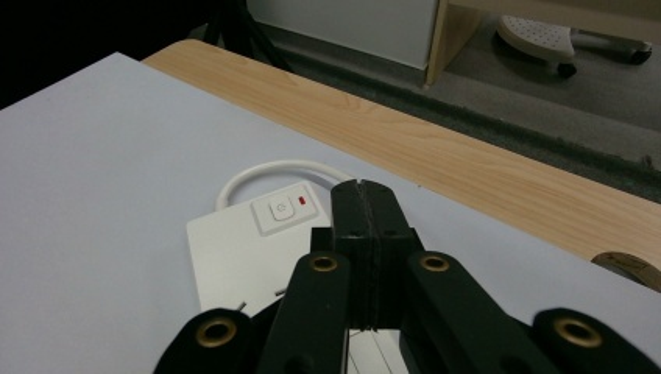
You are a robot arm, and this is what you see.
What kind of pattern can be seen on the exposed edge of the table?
It has a light wood grain pattern.
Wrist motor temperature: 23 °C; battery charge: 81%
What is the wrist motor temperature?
23 °C
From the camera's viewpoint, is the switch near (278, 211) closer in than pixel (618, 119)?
Yes
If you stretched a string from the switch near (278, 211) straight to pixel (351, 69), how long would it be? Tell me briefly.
Around 56.5 inches.
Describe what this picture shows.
A dark gripper with closed fingers is over a white power strip with a cable, lying on a white surface on top of a light wooden table.
